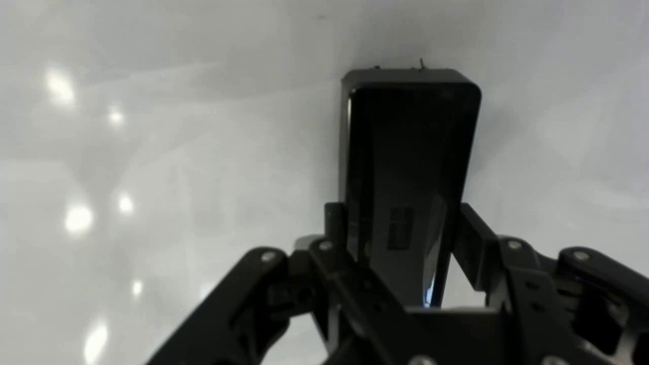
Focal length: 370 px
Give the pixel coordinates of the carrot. no carrot in this image
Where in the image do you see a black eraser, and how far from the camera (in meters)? [410, 132], 0.14 m
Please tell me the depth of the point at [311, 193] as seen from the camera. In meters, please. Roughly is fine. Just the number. 0.17
